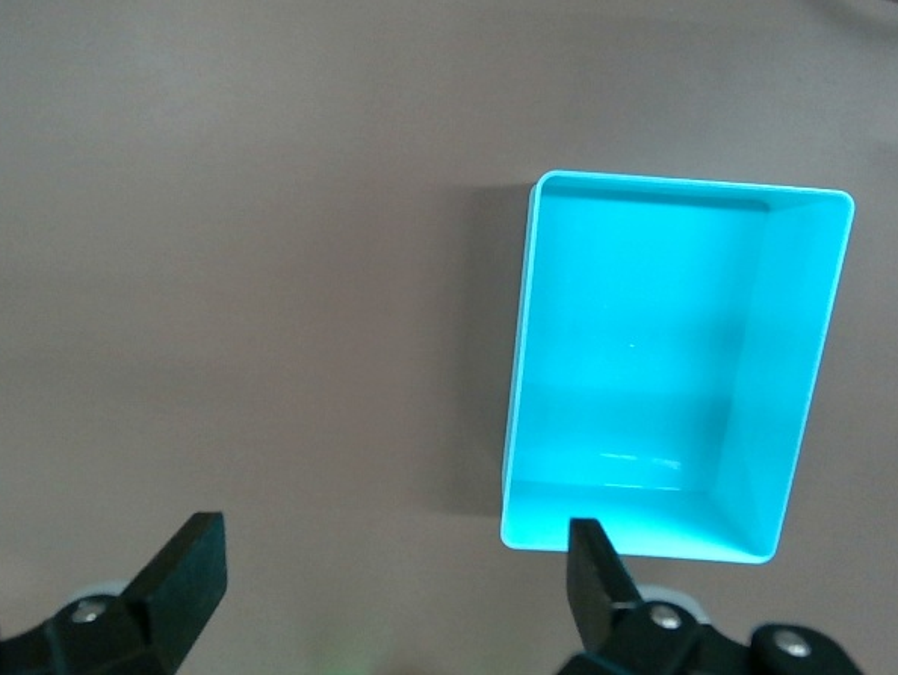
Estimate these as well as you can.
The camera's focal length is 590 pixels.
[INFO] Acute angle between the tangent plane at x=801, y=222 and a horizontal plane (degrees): 88
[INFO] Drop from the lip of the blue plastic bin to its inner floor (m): 0.095
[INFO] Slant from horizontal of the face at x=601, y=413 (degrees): 0
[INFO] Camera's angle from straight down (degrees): 15
